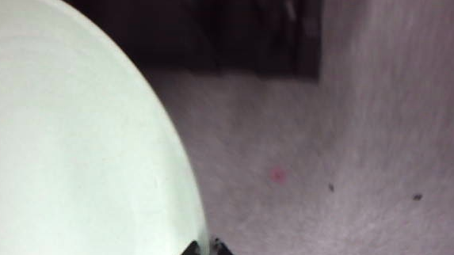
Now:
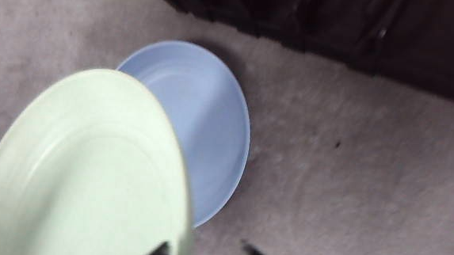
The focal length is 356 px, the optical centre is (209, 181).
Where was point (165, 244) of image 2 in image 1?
moved
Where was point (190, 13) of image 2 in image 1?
out of view
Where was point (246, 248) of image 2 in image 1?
on the gripper
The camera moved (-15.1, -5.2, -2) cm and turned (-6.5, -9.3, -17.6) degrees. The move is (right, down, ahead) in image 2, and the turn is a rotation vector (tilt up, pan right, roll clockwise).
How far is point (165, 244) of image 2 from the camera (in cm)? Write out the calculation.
Match in image 1: it moved, so can't triangulate
Depth by eye ≈ 12.0 cm
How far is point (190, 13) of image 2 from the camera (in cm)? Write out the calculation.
Match in image 1: out of view, so can't triangulate
Depth by eye ≈ 39.0 cm
